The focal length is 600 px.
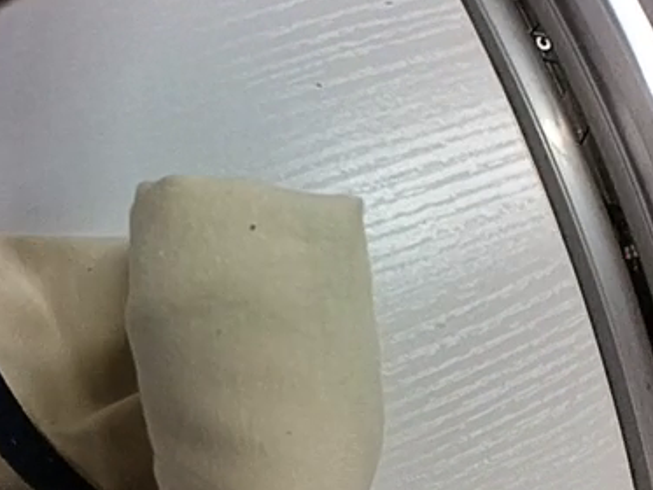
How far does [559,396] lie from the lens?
11.8 cm

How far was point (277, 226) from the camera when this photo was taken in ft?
0.256

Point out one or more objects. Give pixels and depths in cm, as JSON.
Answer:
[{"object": "cream underwear", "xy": [238, 366], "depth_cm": 7.1}]

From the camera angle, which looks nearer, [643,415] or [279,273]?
[279,273]

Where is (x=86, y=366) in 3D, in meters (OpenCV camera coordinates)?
(-0.044, 0.023, 0.102)

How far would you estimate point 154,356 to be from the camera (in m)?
0.074

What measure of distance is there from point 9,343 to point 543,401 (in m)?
0.107

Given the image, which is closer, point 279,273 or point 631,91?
point 279,273

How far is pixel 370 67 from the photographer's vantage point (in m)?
0.122

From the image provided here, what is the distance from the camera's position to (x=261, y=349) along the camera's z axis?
0.237ft

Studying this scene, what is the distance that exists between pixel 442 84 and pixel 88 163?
2.98 inches

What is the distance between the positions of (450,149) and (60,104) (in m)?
0.082

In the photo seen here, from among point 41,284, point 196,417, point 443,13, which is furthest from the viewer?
point 443,13

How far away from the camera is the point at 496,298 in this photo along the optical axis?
0.119m

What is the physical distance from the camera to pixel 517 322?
0.389 feet

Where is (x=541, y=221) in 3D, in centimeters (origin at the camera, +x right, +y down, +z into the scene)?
(4.6, -0.5, 12.2)

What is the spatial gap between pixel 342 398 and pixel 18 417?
2.31 inches

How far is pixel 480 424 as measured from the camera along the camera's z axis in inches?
4.54
